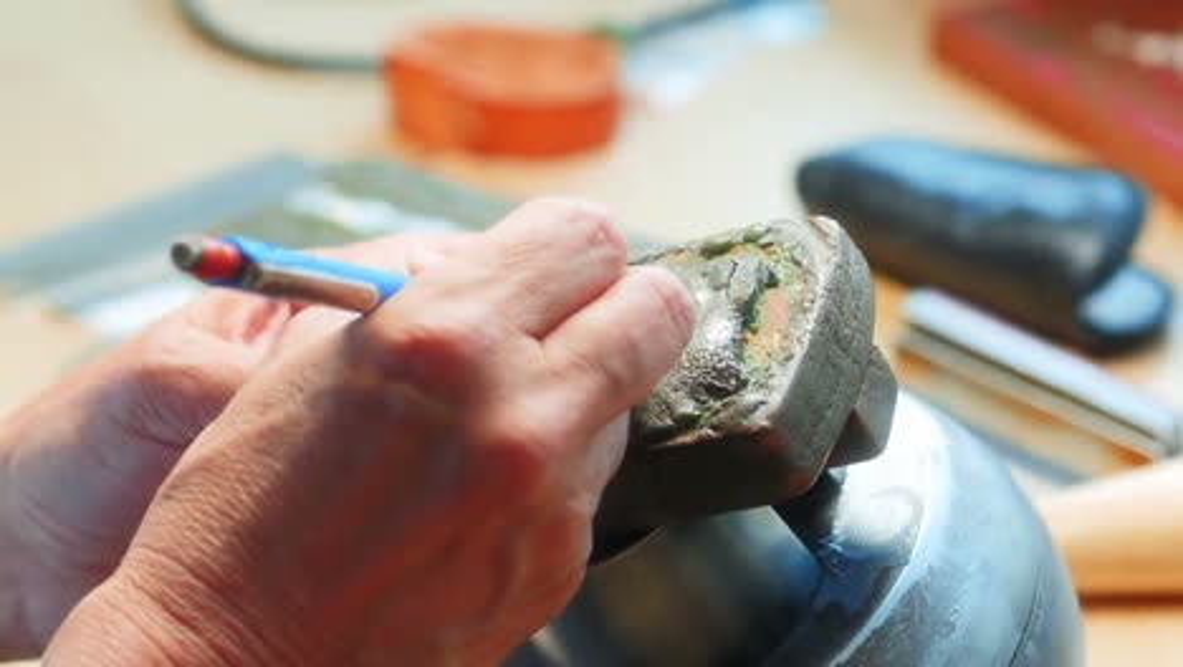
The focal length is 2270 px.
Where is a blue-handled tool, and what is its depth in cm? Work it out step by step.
Position in the image: (284, 274)
Opposite edges: (173, 251), (400, 289)
Size in the image = √((400 - 173)² + (289 - 251)²) = 230 px
Physical size ≈ 6.0 cm
Depth = focal length · physical size / size in the image = 2270 · 6.0 / 230 = 59.2 cm
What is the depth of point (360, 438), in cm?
59.9
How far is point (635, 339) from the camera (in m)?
0.627
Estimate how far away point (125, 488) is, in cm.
81.7
